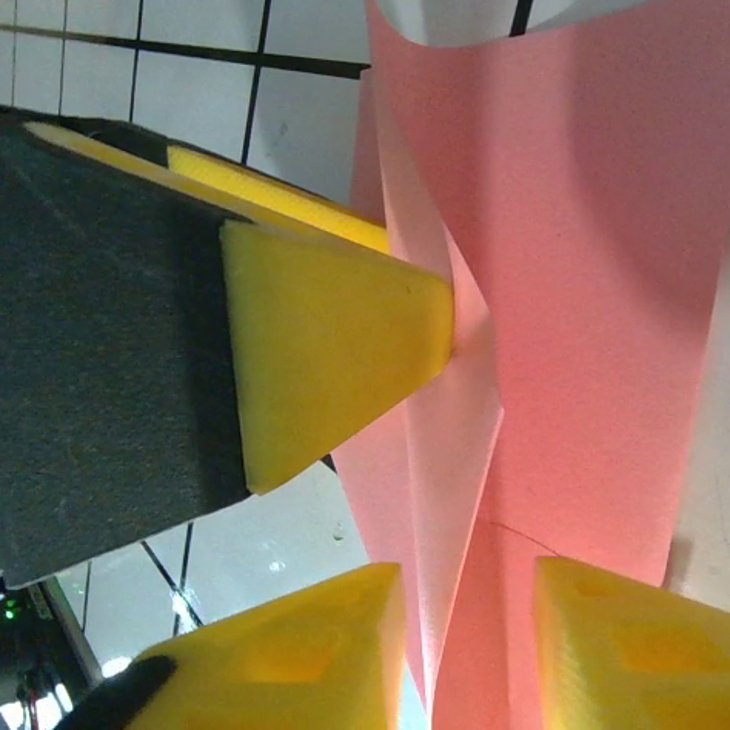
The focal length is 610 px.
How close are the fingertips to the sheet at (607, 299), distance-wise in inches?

~2.2in.

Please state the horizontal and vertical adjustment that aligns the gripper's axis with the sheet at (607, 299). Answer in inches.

1.0in to the right, 1.4in up.

